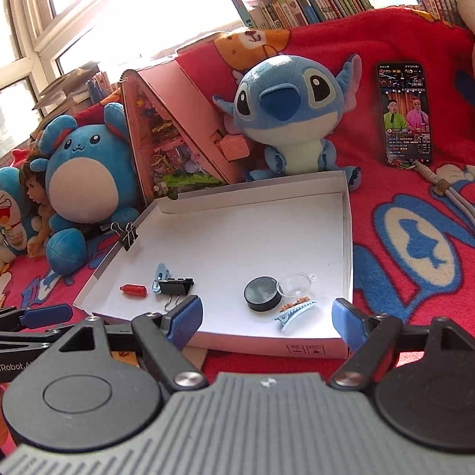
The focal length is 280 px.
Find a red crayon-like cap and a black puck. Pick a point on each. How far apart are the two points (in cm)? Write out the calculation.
Red crayon-like cap: pixel (134, 290), depth ≈ 28.6 cm
Black puck: pixel (261, 293), depth ≈ 24.0 cm
Gap in the image plane ≈ 15.0 cm
Depth gap = 28.6 − 24.0 = 4.6 cm
Total distance = √(gap in the image plane² + depth gap²) = √(15.0² + 4.6²) = 15.7 cm
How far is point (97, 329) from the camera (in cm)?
7.3
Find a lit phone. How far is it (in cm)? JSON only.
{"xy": [407, 114], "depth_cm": 34.3}
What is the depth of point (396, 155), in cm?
37.0
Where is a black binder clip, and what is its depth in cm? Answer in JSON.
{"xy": [176, 287], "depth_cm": 26.9}
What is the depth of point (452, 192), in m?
0.279
